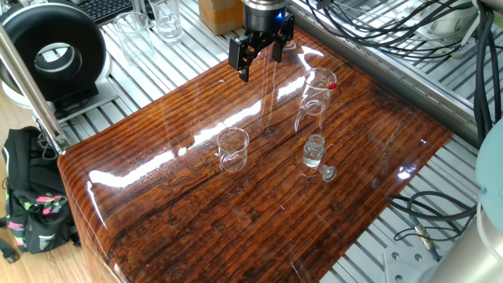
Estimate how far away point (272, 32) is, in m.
0.670
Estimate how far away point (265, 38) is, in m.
0.660
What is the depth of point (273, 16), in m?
0.611
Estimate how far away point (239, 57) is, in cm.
65.5
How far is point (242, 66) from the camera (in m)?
0.686
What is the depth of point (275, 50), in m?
0.746
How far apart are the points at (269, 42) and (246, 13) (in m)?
0.082
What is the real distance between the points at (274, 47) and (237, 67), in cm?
11.7
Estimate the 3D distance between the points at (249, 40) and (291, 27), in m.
0.105
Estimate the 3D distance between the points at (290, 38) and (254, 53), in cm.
10.3
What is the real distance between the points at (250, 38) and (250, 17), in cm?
3.9
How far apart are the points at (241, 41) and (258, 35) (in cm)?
3.9
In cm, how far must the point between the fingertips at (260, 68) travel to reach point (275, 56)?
4.4
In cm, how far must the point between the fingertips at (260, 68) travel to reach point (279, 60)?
4.4
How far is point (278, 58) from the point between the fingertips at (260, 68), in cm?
4.4
